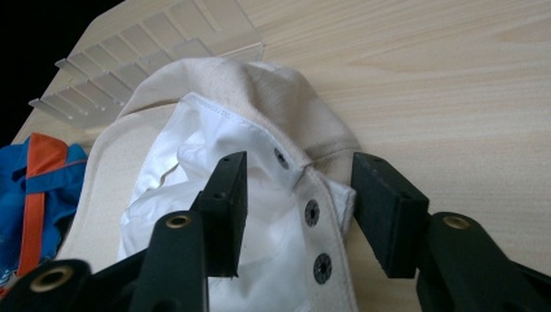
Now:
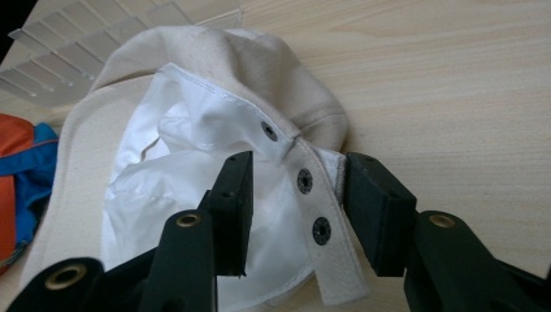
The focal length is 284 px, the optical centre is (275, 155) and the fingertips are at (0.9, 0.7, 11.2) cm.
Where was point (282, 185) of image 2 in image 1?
[291, 214]
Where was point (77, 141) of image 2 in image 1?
[103, 163]
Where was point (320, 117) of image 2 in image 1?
[336, 150]
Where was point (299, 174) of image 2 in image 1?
[307, 205]
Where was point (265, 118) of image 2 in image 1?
[277, 146]
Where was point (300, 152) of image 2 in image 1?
[310, 182]
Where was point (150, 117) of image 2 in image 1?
[170, 144]
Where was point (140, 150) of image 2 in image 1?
[160, 174]
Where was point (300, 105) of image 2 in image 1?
[317, 137]
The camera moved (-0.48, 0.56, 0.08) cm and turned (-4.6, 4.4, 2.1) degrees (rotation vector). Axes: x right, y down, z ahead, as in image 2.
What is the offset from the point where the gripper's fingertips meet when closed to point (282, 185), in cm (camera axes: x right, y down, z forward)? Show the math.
In image 1: (291, 214)
Lens distortion: small
Corrected for the turn = (291, 214) rotated by (4.6, -4.4, -2.1) degrees = (271, 190)
Parallax in x = 271 − 282 = -11 px
Pixels from centre = 271 − 275 = -4 px
Depth = (focal length × move right − pixels from centre × move ahead) ÷ parallax = (284 × (-0.48) − (-4) × 0.08) ÷ (-11) = (-136.32 − (-0.32)) ÷ (-11) = -136 ÷ (-11) = 12.4 cm
Right of the camera = (x − centre x) × depth ÷ focal length = (282 − 275) × 12.4 ÷ 284 = 0.3 cm
Down from the camera = (y − centre y) × depth ÷ focal length = (185 − 155) × 12.4 ÷ 284 = 1.3 cm
From the fingertips = (right, down, depth) − fingertips = (0.3, 1.3, 12.4) − (0.9, 0.7, 11.2) = (-0.6, 0.6, 1.2) cm
Between the fingers? maybe
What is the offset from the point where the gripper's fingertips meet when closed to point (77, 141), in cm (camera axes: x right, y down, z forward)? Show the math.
In image 1: (103, 163)
Lens distortion: small
Corrected for the turn = (103, 163) rotated by (4.6, -4.4, -2.1) degrees = (72, 147)
Parallax in y = 147 − 141 = 6 px, too small to triangulate
Estimated depth ≈ 26.0 cm
Right of the camera ≈ -18.3 cm
Down from the camera ≈ -1.4 cm
From the fingertips = (right, down, depth) − fingertips = (-18.3, -1.4, 26.0) − (0.9, 0.7, 11.2) = (-19.2, -2.1, 14.8) cm
Between the fingers? no
